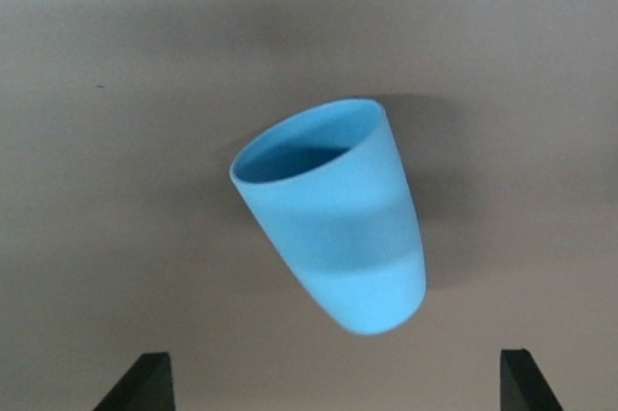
the cup seen at (321, 178) lateral side vs the fingertips: left
estimated depth of the cup seen at (321, 178): 0.232 metres
wrist image vertical delta from the gripper axis to the cup seen at (321, 178): 0.043 metres up
